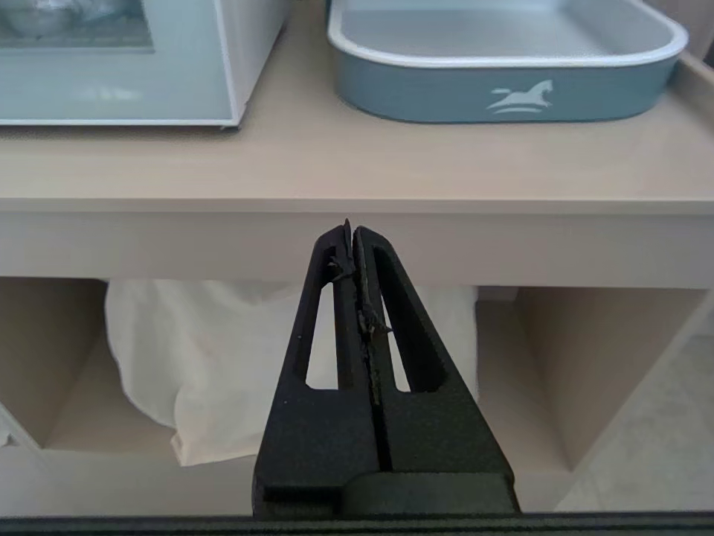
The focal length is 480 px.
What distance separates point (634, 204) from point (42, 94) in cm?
51.2

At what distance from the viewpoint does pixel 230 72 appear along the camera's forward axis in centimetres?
40.1

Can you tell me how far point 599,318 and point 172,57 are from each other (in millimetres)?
604

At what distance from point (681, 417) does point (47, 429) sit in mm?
1379

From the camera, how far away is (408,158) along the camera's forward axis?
42.5 centimetres

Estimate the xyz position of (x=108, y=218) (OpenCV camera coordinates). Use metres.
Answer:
(-0.213, -0.042, 0.390)

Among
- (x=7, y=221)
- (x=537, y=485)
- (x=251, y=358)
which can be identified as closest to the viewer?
(x=7, y=221)

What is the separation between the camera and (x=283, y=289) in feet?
1.972

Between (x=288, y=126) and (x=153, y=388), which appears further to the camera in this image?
(x=153, y=388)

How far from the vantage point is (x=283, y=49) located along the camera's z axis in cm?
60.5

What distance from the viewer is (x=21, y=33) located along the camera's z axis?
0.386 metres

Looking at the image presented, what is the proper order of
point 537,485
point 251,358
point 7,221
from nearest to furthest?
1. point 7,221
2. point 251,358
3. point 537,485

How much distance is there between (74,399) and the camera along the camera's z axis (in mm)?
767

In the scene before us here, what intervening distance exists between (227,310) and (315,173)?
0.951ft

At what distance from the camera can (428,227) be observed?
40.2 cm

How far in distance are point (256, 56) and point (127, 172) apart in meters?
0.187

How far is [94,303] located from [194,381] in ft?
1.028

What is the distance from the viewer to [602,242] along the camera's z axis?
0.424 metres

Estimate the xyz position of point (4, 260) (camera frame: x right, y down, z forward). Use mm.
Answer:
(-339, -7, 428)

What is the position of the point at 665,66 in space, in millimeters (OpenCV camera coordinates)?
(277, -183, 463)

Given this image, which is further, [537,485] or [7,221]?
[537,485]

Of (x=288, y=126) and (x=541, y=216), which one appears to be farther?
(x=288, y=126)

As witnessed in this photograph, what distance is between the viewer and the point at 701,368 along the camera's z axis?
132.1cm
